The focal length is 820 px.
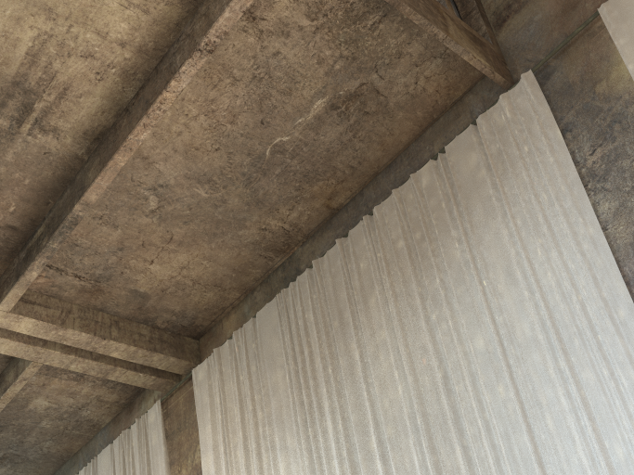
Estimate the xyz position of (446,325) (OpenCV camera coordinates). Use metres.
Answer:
(1.60, 1.07, 10.02)

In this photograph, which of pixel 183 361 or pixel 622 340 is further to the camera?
pixel 183 361

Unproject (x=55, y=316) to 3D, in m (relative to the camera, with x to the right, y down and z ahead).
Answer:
(-4.16, 1.27, 13.17)

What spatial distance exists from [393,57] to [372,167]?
189cm

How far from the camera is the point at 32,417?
16.1m

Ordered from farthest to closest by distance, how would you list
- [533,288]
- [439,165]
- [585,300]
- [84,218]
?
[84,218]
[439,165]
[533,288]
[585,300]

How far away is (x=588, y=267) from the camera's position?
8.69 m

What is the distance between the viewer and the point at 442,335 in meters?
9.97

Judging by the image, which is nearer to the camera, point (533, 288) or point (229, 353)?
point (533, 288)

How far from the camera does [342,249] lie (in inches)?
479

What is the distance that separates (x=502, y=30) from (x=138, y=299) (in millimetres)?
7019

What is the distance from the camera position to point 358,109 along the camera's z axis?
11408 mm

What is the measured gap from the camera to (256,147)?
11.6 meters

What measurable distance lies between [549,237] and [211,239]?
5.65m

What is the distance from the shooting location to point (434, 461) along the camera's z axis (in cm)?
933

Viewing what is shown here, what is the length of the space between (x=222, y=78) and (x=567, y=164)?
4355mm

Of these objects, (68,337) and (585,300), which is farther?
(68,337)

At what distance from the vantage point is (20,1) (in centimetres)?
957

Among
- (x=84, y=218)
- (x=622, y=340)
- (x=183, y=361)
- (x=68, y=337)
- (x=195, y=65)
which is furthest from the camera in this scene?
(x=183, y=361)

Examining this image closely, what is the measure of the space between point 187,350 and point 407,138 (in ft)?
18.4

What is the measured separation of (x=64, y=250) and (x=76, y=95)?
9.54 ft

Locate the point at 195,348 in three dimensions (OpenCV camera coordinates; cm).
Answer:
(-220, 200, 1476)

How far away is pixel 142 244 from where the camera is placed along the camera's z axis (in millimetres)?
12765
